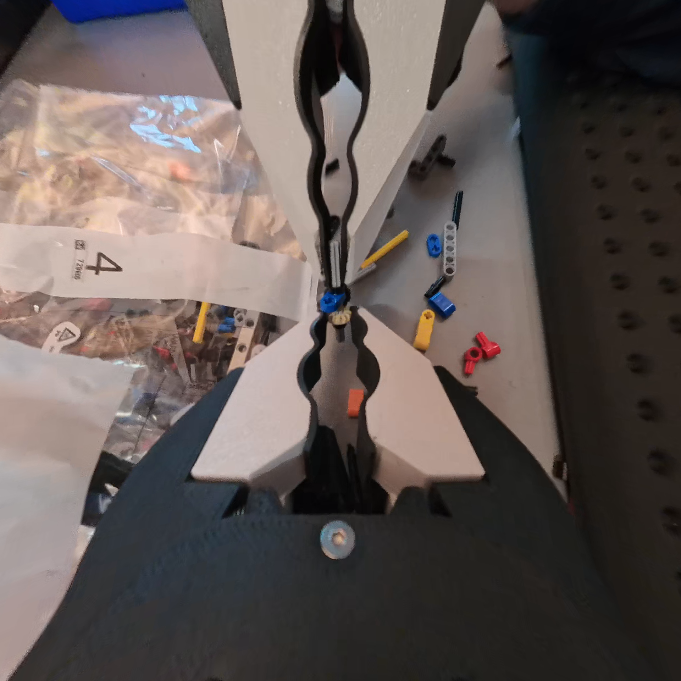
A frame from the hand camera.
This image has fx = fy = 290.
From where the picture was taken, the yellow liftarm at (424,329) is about 165 mm away.
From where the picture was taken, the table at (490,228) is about 191 mm away.
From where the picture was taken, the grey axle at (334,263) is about 117 mm away.
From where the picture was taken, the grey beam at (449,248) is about 184 mm away.
